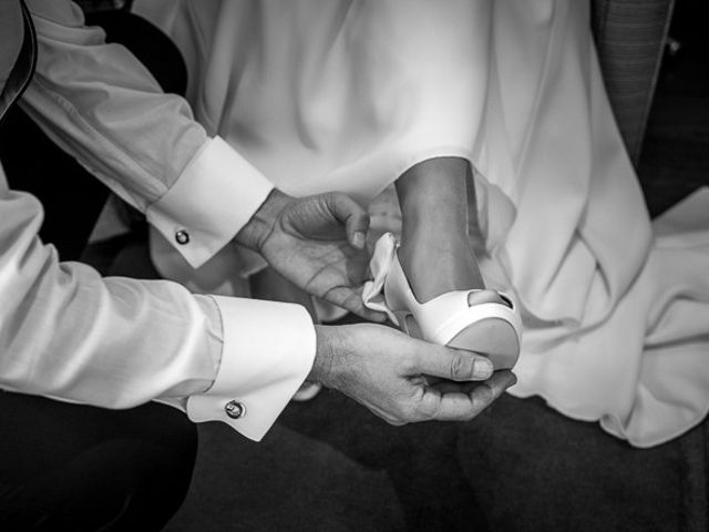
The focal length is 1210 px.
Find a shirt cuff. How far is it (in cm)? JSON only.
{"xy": [257, 365], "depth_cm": 110.4}
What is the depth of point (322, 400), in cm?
149.4
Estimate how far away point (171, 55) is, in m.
1.440
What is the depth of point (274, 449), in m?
1.436
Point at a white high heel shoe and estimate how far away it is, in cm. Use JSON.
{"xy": [455, 318], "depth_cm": 116.6}
